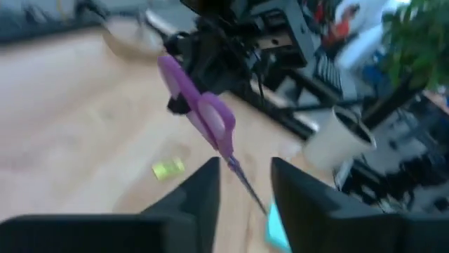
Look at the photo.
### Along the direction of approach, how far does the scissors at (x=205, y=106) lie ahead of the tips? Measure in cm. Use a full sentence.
Only counting the approach direction, the scissors at (x=205, y=106) are forward of the fingertip plane by 6.1 cm.

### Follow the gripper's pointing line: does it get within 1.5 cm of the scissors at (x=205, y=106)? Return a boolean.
false

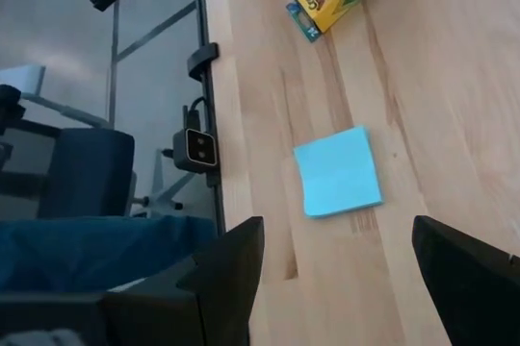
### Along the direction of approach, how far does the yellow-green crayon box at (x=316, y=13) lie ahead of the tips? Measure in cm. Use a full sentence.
Only counting the approach direction, the yellow-green crayon box at (x=316, y=13) is forward of the fingertip plane by 28.5 cm.

